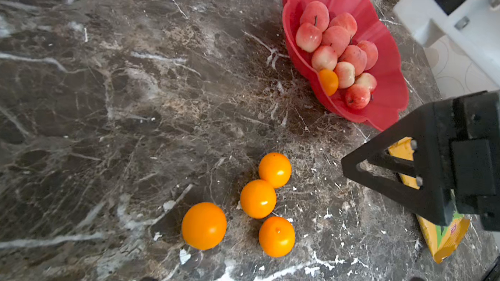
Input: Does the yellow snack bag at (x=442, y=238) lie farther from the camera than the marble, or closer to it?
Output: farther
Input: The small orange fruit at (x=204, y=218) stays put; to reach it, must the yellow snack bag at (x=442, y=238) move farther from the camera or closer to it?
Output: closer
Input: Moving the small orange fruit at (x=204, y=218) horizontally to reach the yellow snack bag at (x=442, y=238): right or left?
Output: right
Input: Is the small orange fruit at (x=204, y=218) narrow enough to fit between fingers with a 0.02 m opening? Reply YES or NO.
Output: NO
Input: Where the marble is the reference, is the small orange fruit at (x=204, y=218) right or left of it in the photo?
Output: right
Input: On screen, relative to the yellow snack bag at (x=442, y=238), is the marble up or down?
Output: up
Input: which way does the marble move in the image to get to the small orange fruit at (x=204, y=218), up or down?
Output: down
